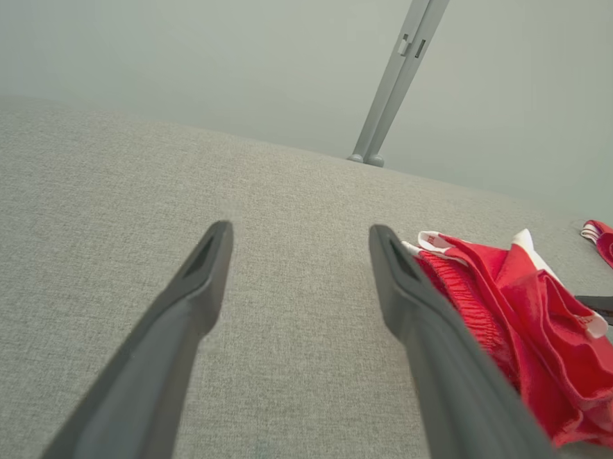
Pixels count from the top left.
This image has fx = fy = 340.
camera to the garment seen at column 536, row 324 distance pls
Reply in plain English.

Roughly 0.198 m.

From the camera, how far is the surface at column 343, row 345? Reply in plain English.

0.225 m from the camera.

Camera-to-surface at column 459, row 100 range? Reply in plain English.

About 0.717 m.

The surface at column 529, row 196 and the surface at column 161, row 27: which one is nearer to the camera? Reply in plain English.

I'd say the surface at column 161, row 27.

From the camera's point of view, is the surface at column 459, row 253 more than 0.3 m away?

no

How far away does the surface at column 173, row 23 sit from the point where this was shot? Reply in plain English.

The depth is 0.571 m.

